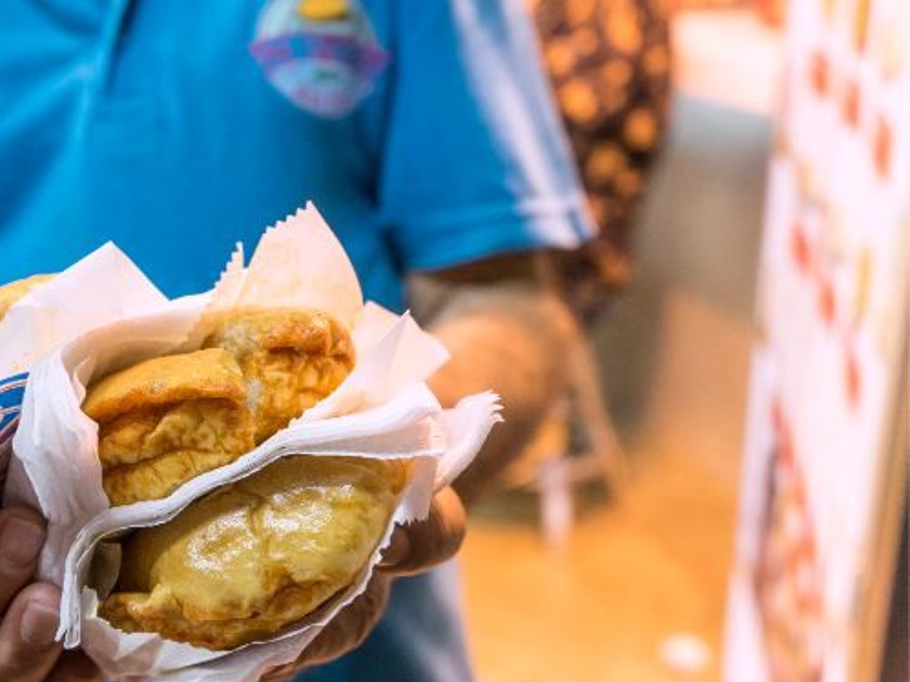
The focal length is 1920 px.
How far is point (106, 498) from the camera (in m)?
0.520
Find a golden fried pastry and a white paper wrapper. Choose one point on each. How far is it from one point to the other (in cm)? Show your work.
Golden fried pastry: pixel (254, 551), depth ≈ 50.7 cm
White paper wrapper: pixel (321, 431), depth ≈ 50.2 cm
Gap across the image ≈ 3.6 cm
Depth gap = 50.7 - 50.2 = 0.5 cm
Total distance = √(gap across the image² + depth gap²) = √(3.6² + 0.5²) = 3.6 cm
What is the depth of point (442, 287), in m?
0.740
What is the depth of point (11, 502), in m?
0.551
